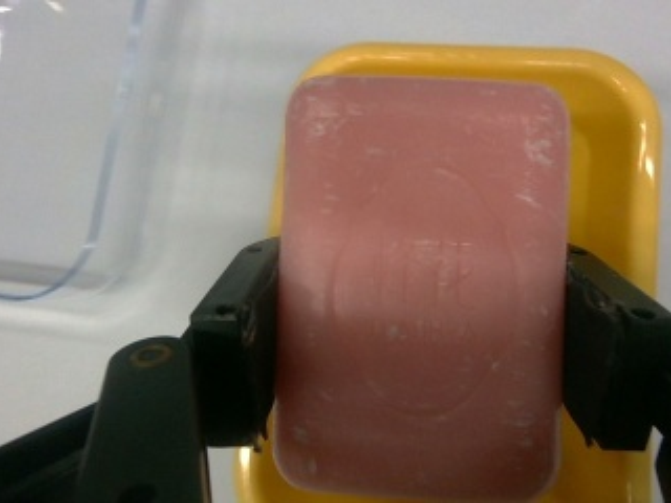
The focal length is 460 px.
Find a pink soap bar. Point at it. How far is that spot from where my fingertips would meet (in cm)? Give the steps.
Where the fingertips would meet: at (399, 286), depth ≈ 11.2 cm
Pink soap bar: at (422, 269), depth ≈ 8.0 cm
Ahead = object depth − fingertip depth = 8.0 − 11.2 = -3.2 cm
Right of the fingertips ≈ 0.1 cm
Down from the fingertips ≈ -0.5 cm
Straight-line distance = √(ahead² + right² + down²) = √((-3.2)² + 0.1² + (-0.5)²) = 3.2 cm
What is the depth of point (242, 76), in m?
0.163
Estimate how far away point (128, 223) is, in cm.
16.0
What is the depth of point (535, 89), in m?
0.083
